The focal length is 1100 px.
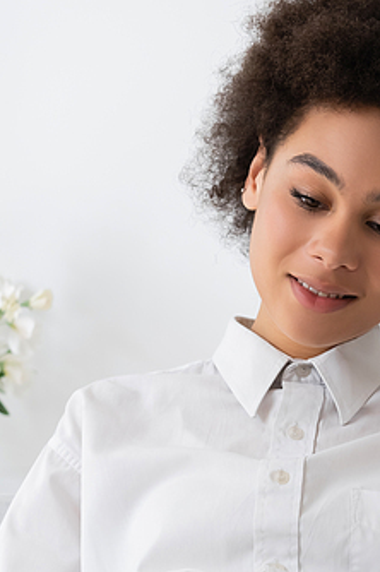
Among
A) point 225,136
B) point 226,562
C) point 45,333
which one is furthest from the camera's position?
point 45,333

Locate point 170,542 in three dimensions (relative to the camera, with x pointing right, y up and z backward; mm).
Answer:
(-20, -252, -1072)

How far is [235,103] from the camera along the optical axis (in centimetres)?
133

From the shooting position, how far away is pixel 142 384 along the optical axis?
1.22 meters

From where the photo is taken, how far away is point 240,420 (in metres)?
1.16

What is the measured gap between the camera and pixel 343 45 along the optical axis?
3.84 ft

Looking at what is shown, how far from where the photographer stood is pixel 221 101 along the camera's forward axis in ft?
4.53

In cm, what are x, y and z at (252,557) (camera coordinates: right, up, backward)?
(6, -26, -106)

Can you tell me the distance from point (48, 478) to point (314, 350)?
32cm

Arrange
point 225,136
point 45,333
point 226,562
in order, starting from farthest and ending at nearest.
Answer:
point 45,333 → point 225,136 → point 226,562

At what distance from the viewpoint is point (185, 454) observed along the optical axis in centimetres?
113

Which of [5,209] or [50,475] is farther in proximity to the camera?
[5,209]

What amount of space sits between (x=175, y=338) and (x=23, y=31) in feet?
2.15

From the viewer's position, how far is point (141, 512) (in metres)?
1.12

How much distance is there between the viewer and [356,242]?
43.2 inches

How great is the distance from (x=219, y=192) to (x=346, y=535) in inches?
20.0

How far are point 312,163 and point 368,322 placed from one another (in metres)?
0.18

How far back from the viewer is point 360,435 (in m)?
1.14

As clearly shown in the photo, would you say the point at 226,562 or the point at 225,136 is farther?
the point at 225,136

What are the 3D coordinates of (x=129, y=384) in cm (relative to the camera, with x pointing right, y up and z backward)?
(-7, -11, -123)

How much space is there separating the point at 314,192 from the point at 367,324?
0.15 m

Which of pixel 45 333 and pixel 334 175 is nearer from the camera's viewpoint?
pixel 334 175

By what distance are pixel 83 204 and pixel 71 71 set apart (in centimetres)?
25
